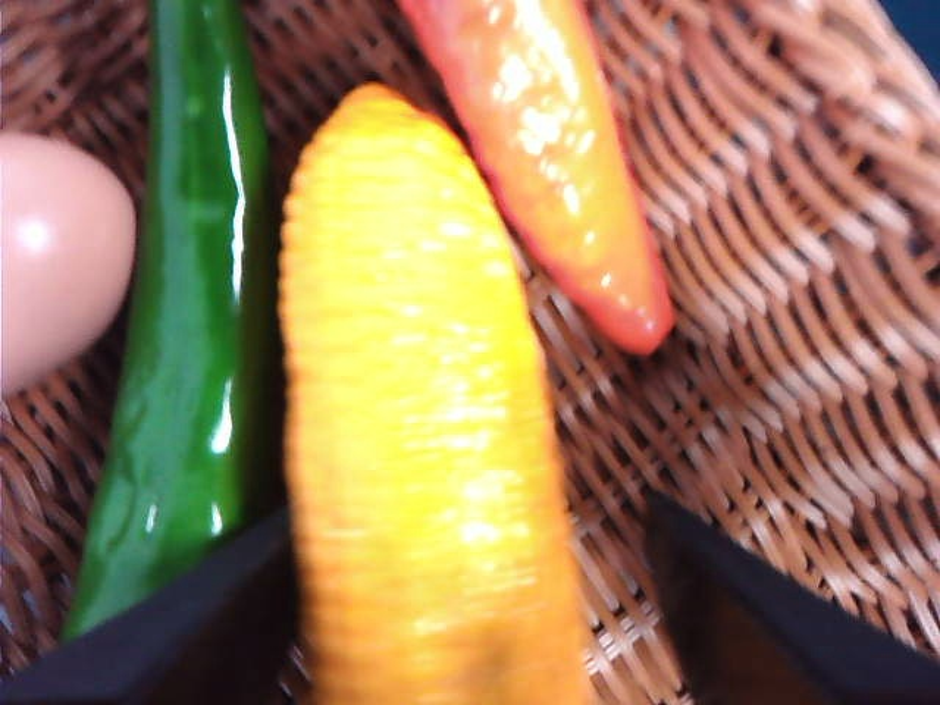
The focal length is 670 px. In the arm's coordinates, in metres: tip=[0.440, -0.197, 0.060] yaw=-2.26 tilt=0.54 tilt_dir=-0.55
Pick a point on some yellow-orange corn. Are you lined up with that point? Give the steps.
Yellow-orange corn: pixel (419, 442)
Spot straight below the gripper: (486, 513)
Gap right in the picture ≈ -0.007 m
Gap up in the picture ≈ 0.012 m
Picture right, in the arm's axes = (cos(yaw), sin(yaw)) = (cos(-2.26), sin(-2.26)) = (-0.636, -0.772)
Picture up, in the arm's axes = (-sin(yaw), cos(yaw)) = (0.772, -0.636)
Move = gap right × picture right + gap up × picture up = -0.007 × (-0.636, -0.772) + 0.012 × (0.772, -0.636) = (0.014, -0.002) m
New position = tip + move = (0.440, -0.197) + (0.014, -0.002) = (0.454, -0.199) m
Length of the move = √(0.014² + (-0.002)²) = 0.014 m
Lined up (within 0.02 m)? 0.014 < 0.02, so yes
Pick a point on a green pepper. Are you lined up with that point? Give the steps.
Green pepper: pixel (184, 325)
Spot straight below the gripper: (486, 513)
Gap right in the picture ≈ -0.052 m
Gap up in the picture ≈ 0.033 m
Picture right, in the arm's axes = (cos(yaw), sin(yaw)) = (cos(-2.26), sin(-2.26)) = (-0.636, -0.772)
Picture up, in the arm's axes = (-sin(yaw), cos(yaw)) = (0.772, -0.636)
Move = gap right × picture right + gap up × picture up = -0.052 × (-0.636, -0.772) + 0.033 × (0.772, -0.636) = (0.059, 0.019) m
New position = tip + move = (0.440, -0.197) + (0.059, 0.019) = (0.499, -0.178) m
Length of the move = √(0.059² + 0.019²) = 0.062 m
Lined up (within 0.02 m)? 0.062 ≥ 0.02, so no
